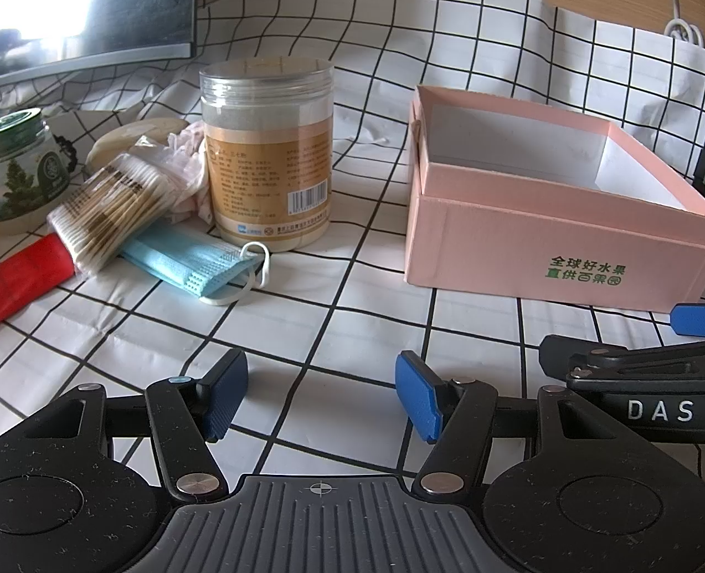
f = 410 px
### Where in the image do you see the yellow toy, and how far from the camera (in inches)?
The camera can't see the yellow toy from here.

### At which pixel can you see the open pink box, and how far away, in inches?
(562, 251), 7.4 inches

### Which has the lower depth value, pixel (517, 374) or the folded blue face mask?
Pixel (517, 374)

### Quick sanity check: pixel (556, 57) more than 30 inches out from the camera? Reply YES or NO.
NO

